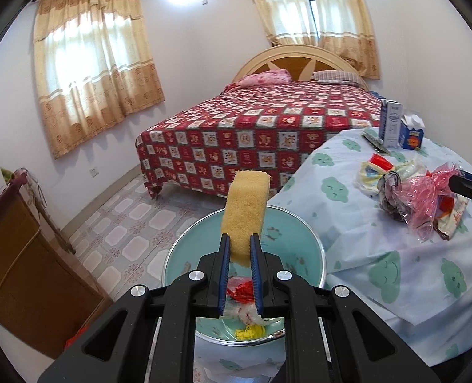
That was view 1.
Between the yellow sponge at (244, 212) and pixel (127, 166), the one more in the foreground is the yellow sponge at (244, 212).
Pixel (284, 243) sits 321 millimeters from the camera.
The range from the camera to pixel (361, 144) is 403 millimeters.
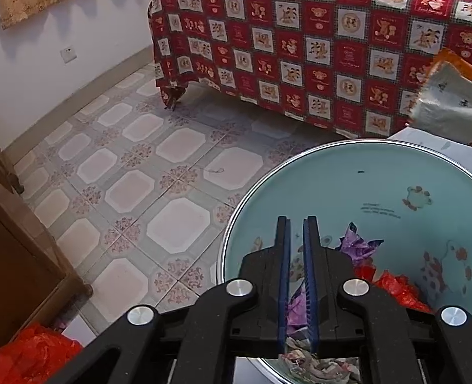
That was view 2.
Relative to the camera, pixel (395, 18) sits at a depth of 575 millimeters.
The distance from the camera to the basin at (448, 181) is 232 millimeters.
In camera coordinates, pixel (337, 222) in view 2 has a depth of 330 millimeters.
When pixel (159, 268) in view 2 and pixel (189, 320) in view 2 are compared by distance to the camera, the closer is pixel (189, 320) in view 2.
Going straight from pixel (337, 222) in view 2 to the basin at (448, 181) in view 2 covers 129 millimeters.
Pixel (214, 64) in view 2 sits 1132 millimeters from the camera.
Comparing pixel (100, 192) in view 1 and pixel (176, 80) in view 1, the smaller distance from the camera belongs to pixel (100, 192) in view 1.
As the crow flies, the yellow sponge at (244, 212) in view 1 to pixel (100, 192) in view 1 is 2128 millimeters.
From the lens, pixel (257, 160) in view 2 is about 1170 millimeters away.
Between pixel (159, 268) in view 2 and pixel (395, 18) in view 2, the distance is 953 millimeters.
